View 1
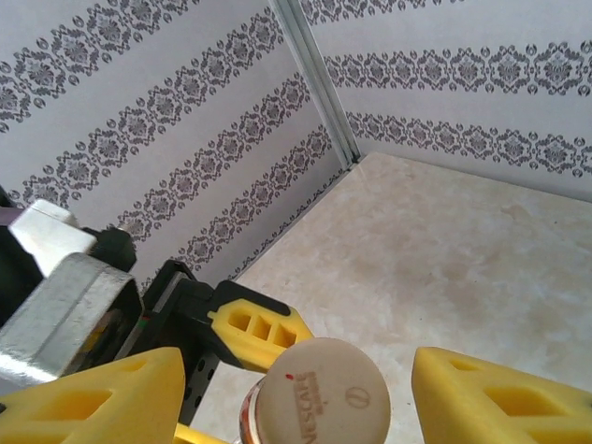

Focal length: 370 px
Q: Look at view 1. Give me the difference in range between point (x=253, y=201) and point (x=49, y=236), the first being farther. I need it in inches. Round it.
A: 27in
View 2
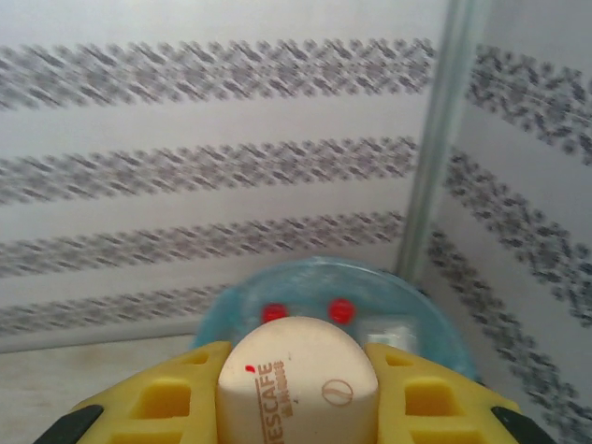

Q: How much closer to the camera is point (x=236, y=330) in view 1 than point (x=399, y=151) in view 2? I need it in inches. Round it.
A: 16in
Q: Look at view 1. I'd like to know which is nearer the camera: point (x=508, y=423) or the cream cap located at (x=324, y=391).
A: Point (x=508, y=423)
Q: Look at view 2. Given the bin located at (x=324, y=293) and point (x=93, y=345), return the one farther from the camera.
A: Point (x=93, y=345)
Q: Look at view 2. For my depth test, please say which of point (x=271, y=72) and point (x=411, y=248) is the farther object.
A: Point (x=411, y=248)
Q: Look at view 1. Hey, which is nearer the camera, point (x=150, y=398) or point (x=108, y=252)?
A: Point (x=150, y=398)
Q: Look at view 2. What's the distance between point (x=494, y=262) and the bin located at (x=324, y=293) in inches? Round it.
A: 9in
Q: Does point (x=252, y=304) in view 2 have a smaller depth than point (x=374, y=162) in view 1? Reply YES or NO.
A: YES
